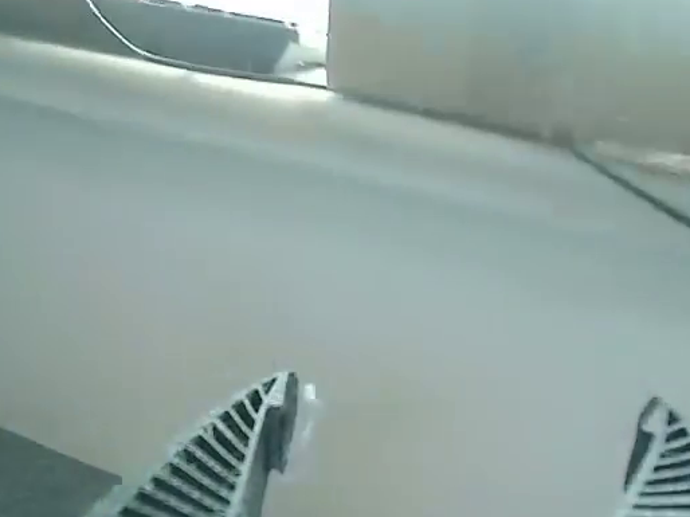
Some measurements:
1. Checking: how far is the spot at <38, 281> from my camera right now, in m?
0.375 m.
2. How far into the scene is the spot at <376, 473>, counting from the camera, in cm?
33.4 cm.
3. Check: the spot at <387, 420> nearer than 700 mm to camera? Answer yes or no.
Yes.
